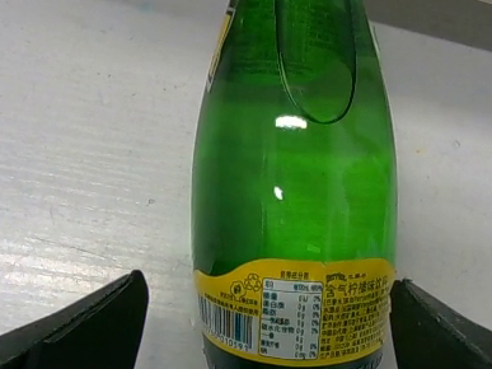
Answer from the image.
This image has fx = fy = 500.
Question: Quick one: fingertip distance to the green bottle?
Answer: 4.0 cm

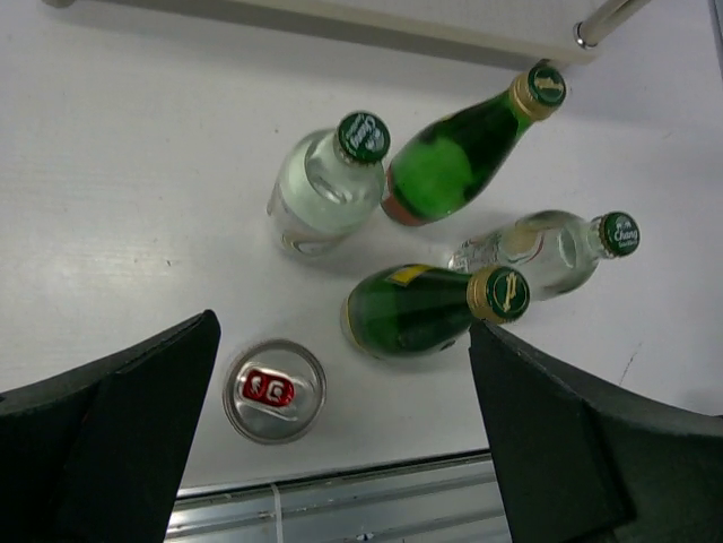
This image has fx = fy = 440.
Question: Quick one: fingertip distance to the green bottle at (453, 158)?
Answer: 18.5 cm

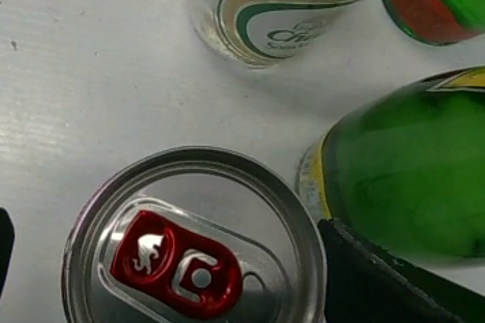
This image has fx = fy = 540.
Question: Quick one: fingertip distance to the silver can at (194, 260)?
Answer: 5.0 cm

